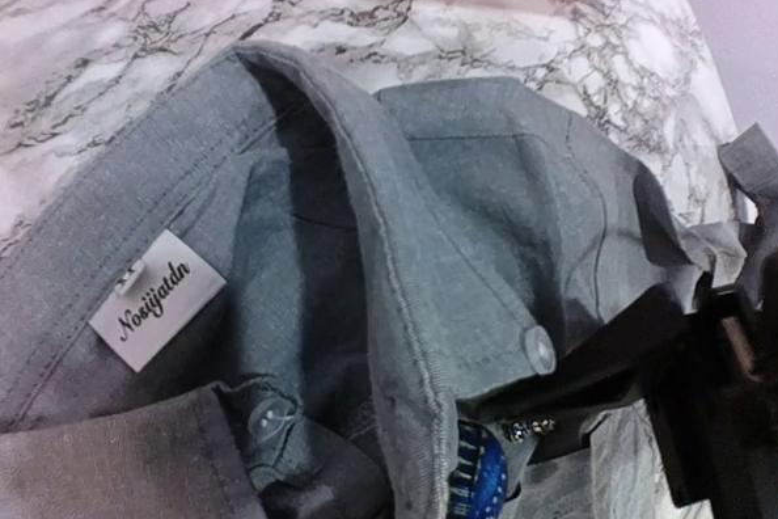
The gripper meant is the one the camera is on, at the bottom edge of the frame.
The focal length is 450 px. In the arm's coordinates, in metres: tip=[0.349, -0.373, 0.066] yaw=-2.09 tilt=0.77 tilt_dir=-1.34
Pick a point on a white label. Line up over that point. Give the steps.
White label: at (173, 285)
Spot straight below the gripper: (342, 464)
Offset right in the picture ≈ -0.047 m
Offset up in the picture ≈ 0.052 m
Picture right, in the arm's axes = (cos(yaw), sin(yaw)) = (cos(-2.09), sin(-2.09)) = (-0.496, -0.868)
Picture up, in the arm's axes = (-sin(yaw), cos(yaw)) = (0.868, -0.496)
Move = offset right * picture right + offset up * picture up = -0.047 * (-0.496, -0.868) + 0.052 * (0.868, -0.496) = (0.068, 0.015) m
Target = tip + move = (0.349, -0.373) + (0.068, 0.015) = (0.417, -0.358) m
Distance to move = sqrt(0.068^2 + 0.015^2) = 0.070 m
Lined up to begin with (within 0.02 m)? 0.070 >= 0.02, so no
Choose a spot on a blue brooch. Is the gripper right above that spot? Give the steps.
Blue brooch: at (478, 479)
Spot straight below the gripper: (342, 464)
Offset right in the picture ≈ 0.048 m
Offset up in the picture ≈ -0.014 m
Picture right, in the arm's axes = (cos(yaw), sin(yaw)) = (cos(-2.09), sin(-2.09)) = (-0.496, -0.868)
Picture up, in the arm's axes = (-sin(yaw), cos(yaw)) = (0.868, -0.496)
Move = offset right * picture right + offset up * picture up = 0.048 * (-0.496, -0.868) + (-0.014) * (0.868, -0.496) = (-0.036, -0.035) m
Target = tip + move = (0.349, -0.373) + (-0.036, -0.035) = (0.313, -0.408) m
Distance to move = sqrt((-0.036)^2 + (-0.035)^2) = 0.050 m
Lined up (within 0.02 m)? 0.050 >= 0.02, so no
